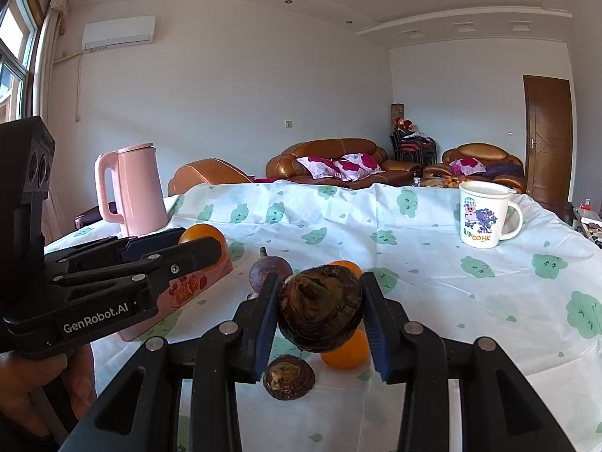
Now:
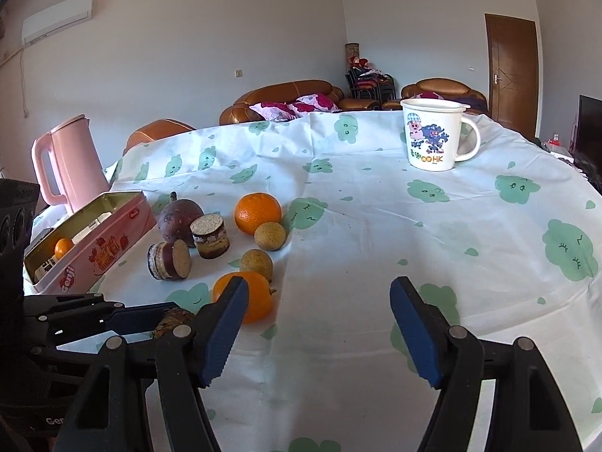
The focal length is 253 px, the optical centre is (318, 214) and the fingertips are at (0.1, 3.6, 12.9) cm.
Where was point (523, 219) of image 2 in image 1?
[552, 291]
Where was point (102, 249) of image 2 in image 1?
[183, 285]
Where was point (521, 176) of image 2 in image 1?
[554, 255]
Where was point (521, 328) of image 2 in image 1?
[544, 373]
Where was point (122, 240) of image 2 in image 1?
[201, 280]
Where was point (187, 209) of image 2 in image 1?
[281, 267]
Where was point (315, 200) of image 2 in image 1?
[388, 270]
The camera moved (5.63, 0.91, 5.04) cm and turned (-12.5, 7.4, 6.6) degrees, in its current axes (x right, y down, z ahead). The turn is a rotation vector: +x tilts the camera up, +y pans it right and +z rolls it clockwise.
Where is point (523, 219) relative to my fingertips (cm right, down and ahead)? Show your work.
In image 1: (552, 291)
Lens distortion: too large to triangulate
Estimated depth ~ 19.1 cm
Right of the camera ~ 20.4 cm
Down from the camera ~ 0.5 cm
From the fingertips = (right, down, depth) - fingertips = (20.4, 0.5, 19.1) - (0.1, 3.6, 12.9) = (20.3, -3.1, 6.2) cm
Between the fingers? no
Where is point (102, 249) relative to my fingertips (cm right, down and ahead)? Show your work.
In image 1: (183, 285)
Lens distortion: too large to triangulate
Estimated depth ~ 20.8 cm
Right of the camera ~ -24.7 cm
Down from the camera ~ 4.0 cm
From the fingertips = (right, down, depth) - fingertips = (-24.7, 4.0, 20.8) - (0.1, 3.6, 12.9) = (-24.8, 0.4, 7.9) cm
Between the fingers? no
